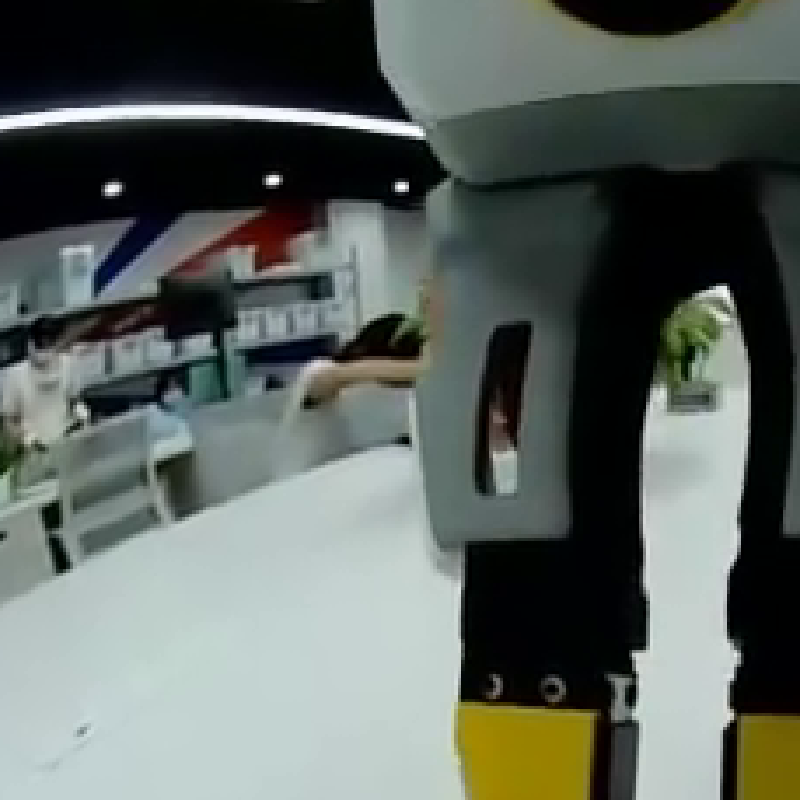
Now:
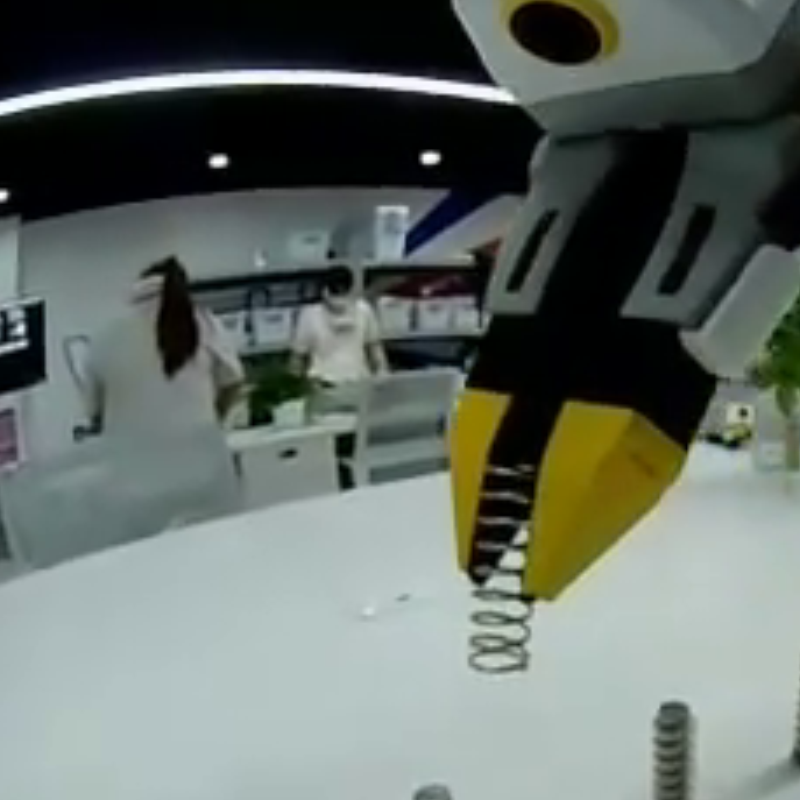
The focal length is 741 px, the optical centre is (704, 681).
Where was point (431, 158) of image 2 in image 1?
[114, 189]
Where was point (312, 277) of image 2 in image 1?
[6, 337]
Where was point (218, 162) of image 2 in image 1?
out of view
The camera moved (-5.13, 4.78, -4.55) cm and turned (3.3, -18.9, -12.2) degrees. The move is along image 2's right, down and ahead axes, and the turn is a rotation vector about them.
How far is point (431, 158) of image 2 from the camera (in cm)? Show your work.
In image 1: (114, 189)
Lens distortion: too large to triangulate
Depth ≈ 436.0 cm
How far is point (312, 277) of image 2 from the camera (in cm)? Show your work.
In image 1: (6, 337)
Lens distortion: too large to triangulate
Depth ≈ 411.3 cm
